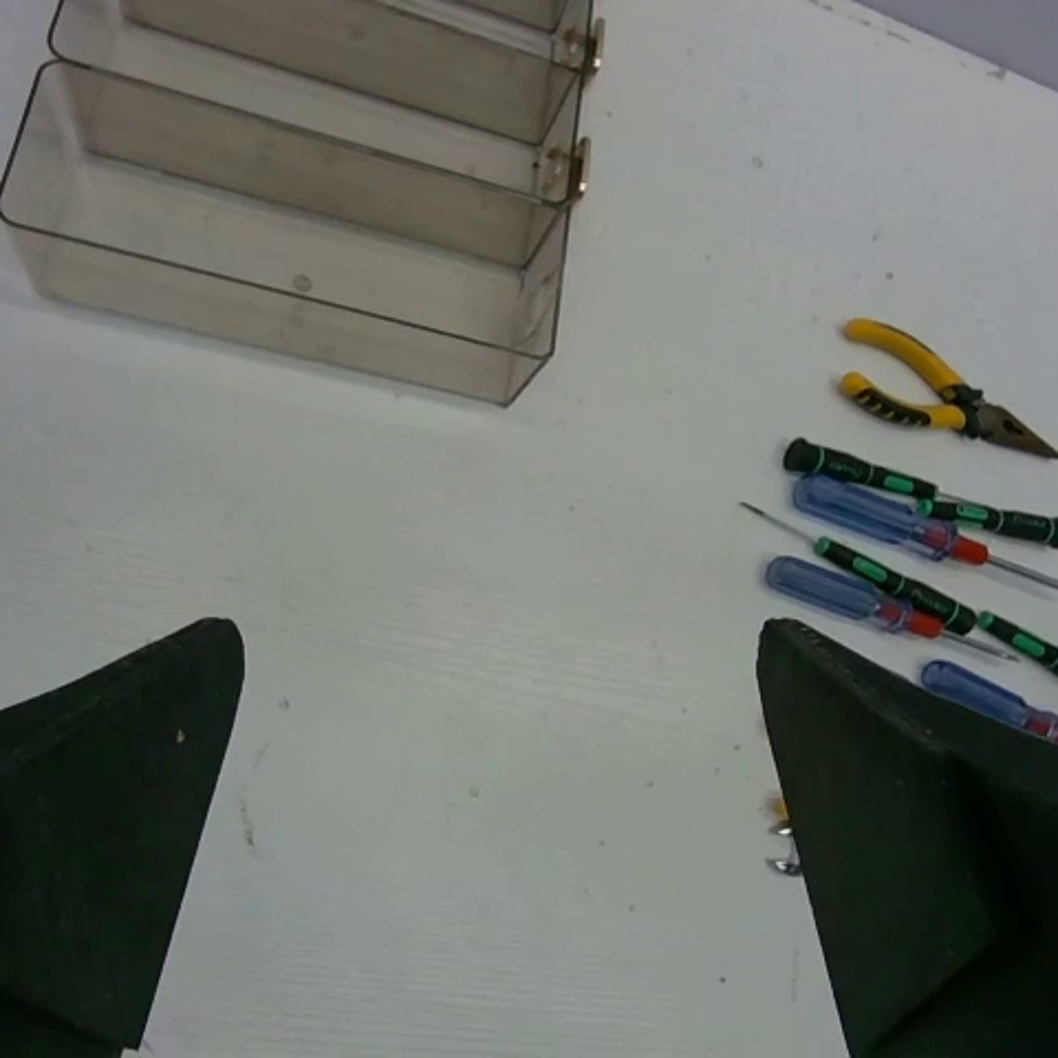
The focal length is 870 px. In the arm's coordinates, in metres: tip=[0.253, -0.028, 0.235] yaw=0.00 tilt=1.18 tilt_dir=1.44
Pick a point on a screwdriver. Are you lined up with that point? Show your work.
Screwdriver: pixel (856, 508)
Spot straight below the gripper: (349, 723)
Error right in the image: about 0.260 m
Error up in the image: about 0.117 m
Image right, in the arm's axes = (cos(yaw), sin(yaw)) = (cos(0.00), sin(0.00)) = (1.000, 0.000)
Image up, in the arm's axes = (-sin(yaw), cos(yaw)) = (0.000, 1.000)
Move = error right * image right + error up * image up = 0.260 * (1.000, 0.000) + 0.117 * (0.000, 1.000) = (0.260, 0.117) m
New position = tip + move = (0.253, -0.028) + (0.260, 0.117) = (0.513, 0.089) m
Length of the move = sqrt(0.260^2 + 0.117^2) = 0.285 m
Lined up (within 0.02 m)? 0.285 >= 0.02, so no
